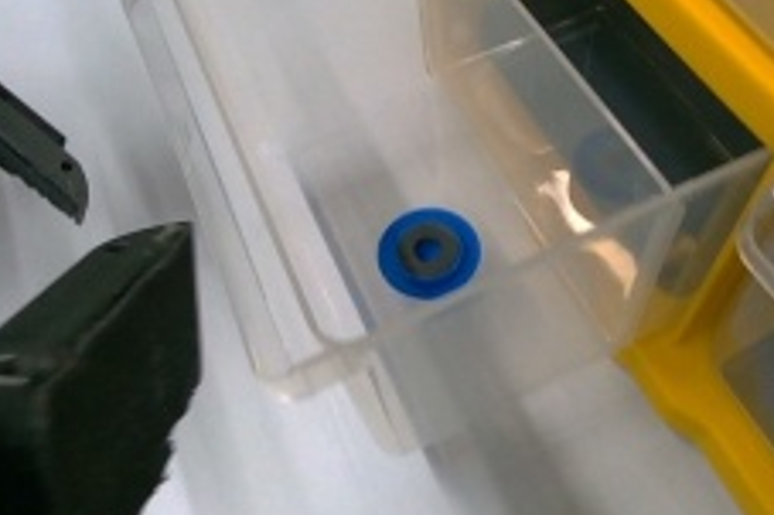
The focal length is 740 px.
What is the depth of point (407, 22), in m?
0.24
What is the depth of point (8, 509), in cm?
6.0
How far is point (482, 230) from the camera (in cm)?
25.0
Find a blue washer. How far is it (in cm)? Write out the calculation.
Location: (431, 240)
Edges: (380, 254), (479, 254)
Apparent size = 479 - 380 = 99 px
Actual size ~ 2.8 cm
Depth = focal length * actual size / apparent size = 740 * 2.8 / 99 = 20.9 cm
